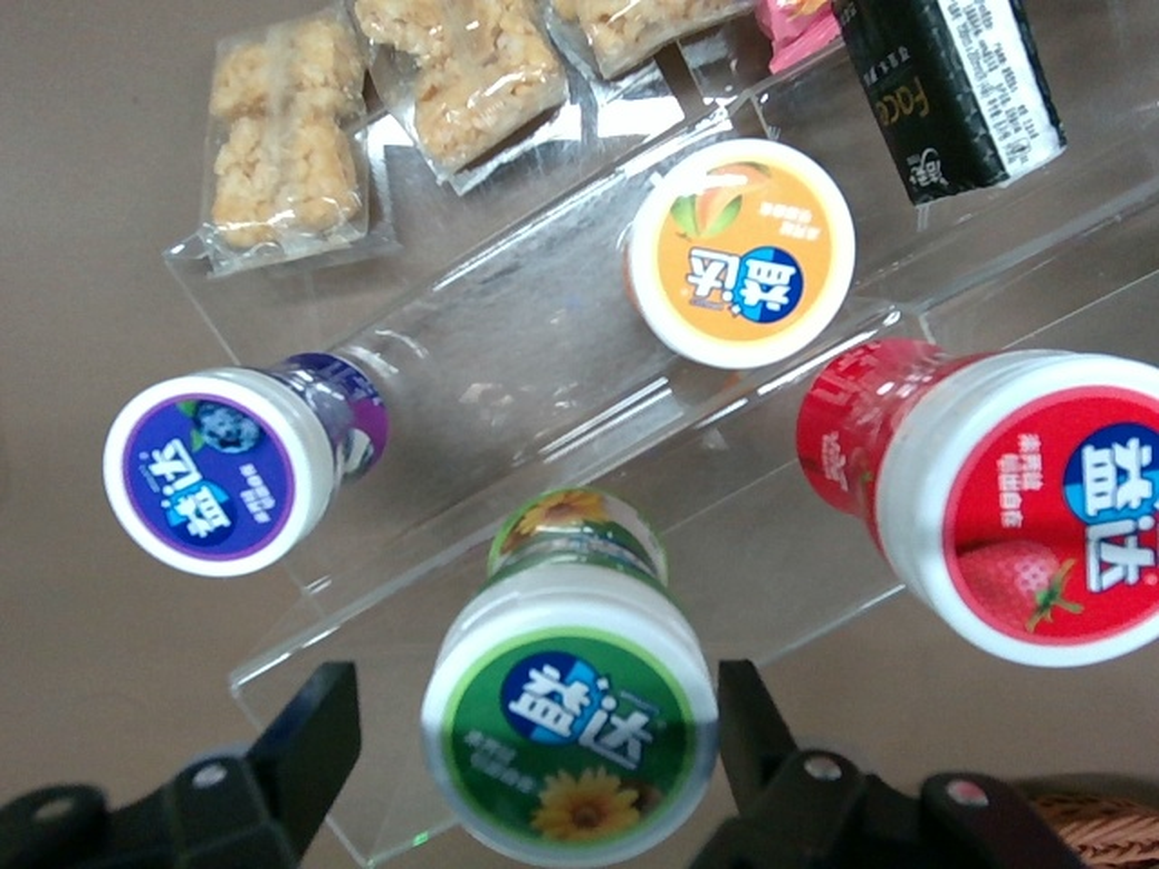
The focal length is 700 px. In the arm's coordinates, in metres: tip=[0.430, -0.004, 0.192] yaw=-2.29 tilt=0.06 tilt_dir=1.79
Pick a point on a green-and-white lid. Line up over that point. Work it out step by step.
Green-and-white lid: pixel (569, 728)
Spot straight below the gripper: (543, 675)
Gap right in the picture: about 0.008 m
Gap up in the picture: about 0.007 m (measured in the arm's xy plane; from this camera angle, the point appears below the landing spot)
Picture right, in the arm's axes = (cos(yaw), sin(yaw)) = (cos(-2.29), sin(-2.29)) = (-0.659, -0.752)
Picture up, in the arm's axes = (-sin(yaw), cos(yaw)) = (0.752, -0.659)
Move = gap right * picture right + gap up * picture up = 0.008 * (-0.659, -0.752) + 0.007 * (0.752, -0.659) = (0.000, -0.011) m
Goal = tip + move = (0.430, -0.004) + (0.000, -0.011) = (0.430, -0.015) m
Distance to move = sqrt(0.000^2 + (-0.011)^2) = 0.011 m
Lined up to begin with (within 0.02 m)? 0.011 < 0.02, so yes
